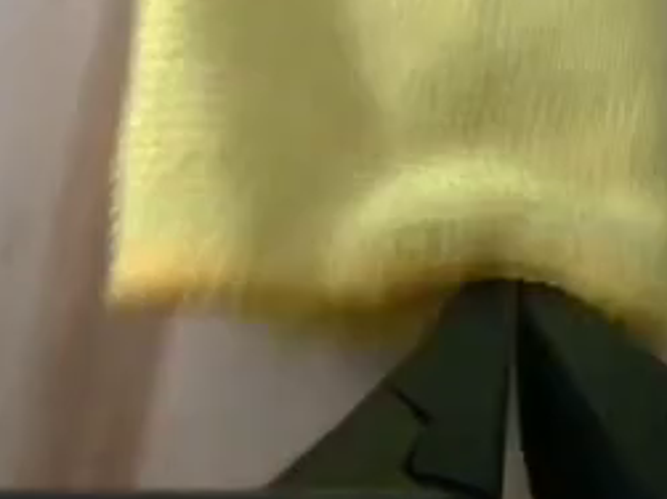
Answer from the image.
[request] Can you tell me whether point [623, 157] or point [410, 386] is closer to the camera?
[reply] Point [410, 386].
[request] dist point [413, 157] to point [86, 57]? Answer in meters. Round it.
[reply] 0.05 m.
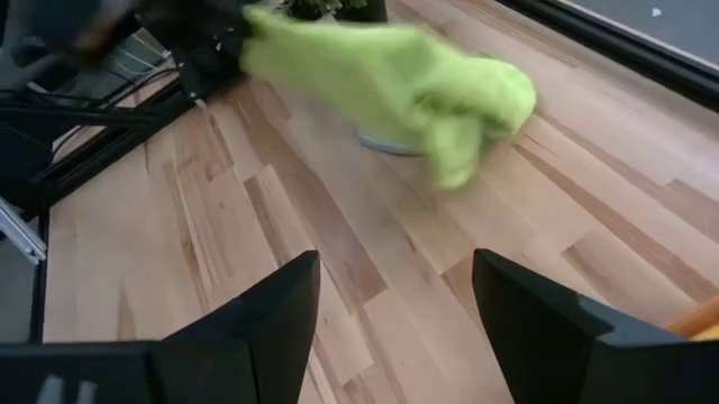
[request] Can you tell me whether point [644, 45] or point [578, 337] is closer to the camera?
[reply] Point [578, 337].
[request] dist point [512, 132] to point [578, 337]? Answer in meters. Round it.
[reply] 0.33 m.
